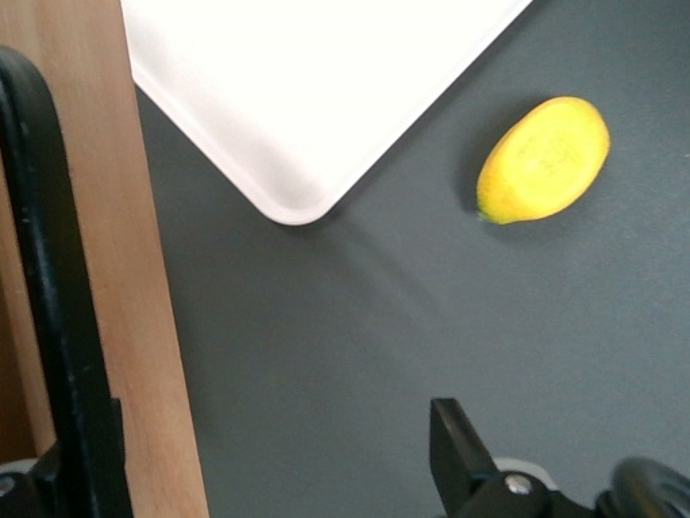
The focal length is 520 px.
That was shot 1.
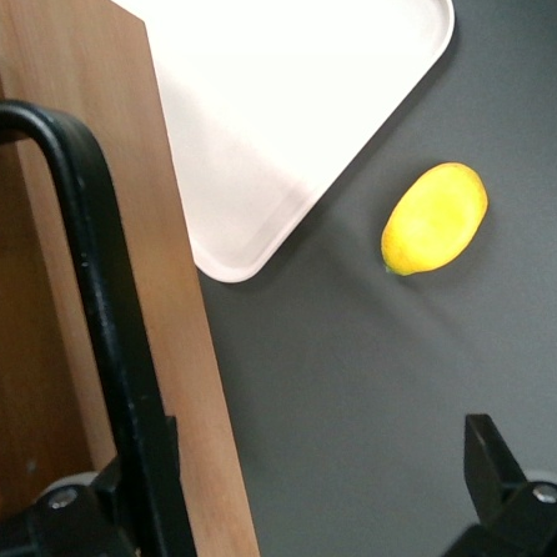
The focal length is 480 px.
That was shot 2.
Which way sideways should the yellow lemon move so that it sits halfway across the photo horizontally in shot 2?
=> left
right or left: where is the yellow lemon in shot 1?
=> right
